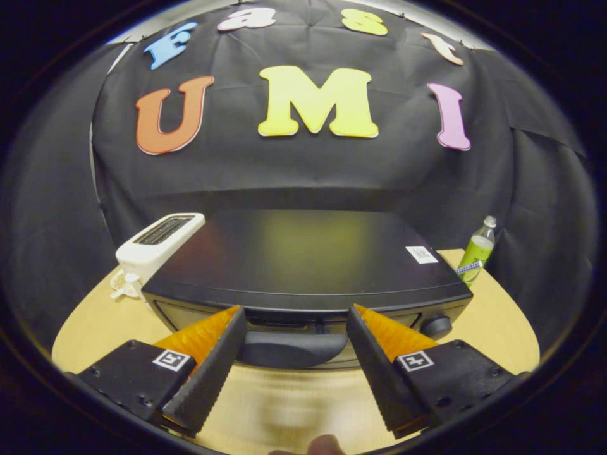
the depth at the black toaster oven seen at (301, 260) in m? Digits only.
0.200

The surface at (188, 333) and the black toaster oven seen at (301, 260): distance in m? Digits only.
0.135

What's the distance to the surface at (159, 283) from the camera position in m? Digits only.
0.152

Does the round knob seen at (435, 325) sit beyond the 0.25 meters mark from the camera?
nope

